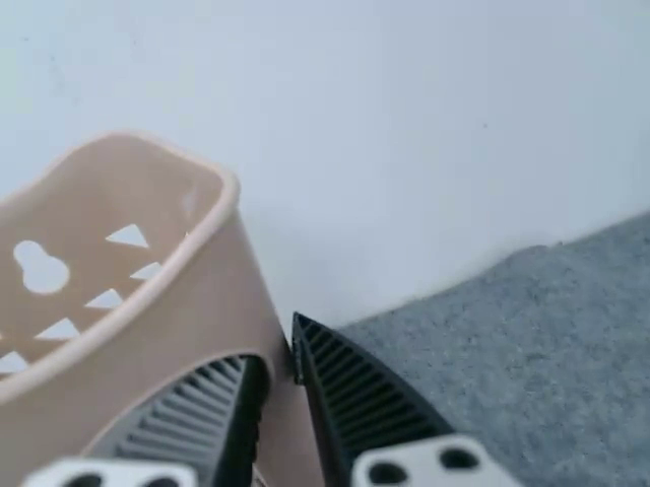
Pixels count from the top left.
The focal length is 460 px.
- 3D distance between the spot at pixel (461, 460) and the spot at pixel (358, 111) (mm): 293
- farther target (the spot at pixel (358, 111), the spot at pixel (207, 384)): spot at pixel (358, 111)
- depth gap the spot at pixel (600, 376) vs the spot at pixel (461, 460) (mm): 216
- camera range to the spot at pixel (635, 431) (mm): 256
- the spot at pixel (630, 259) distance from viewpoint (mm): 381
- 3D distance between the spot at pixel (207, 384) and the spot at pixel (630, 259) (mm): 398
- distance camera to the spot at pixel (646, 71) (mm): 387
